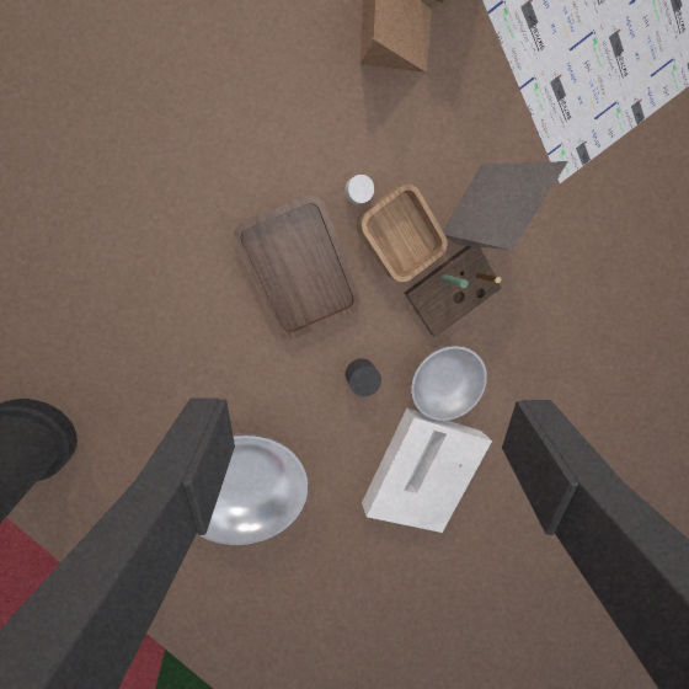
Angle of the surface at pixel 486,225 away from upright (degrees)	13 degrees
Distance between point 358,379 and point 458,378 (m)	0.137 metres
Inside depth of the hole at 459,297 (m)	0.009 metres
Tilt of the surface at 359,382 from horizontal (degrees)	0 degrees
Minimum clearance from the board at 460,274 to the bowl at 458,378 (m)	0.014 metres
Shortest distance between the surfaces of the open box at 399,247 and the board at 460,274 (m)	0.016 metres
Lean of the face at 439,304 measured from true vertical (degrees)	90 degrees
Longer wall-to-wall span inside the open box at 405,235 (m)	0.073 metres
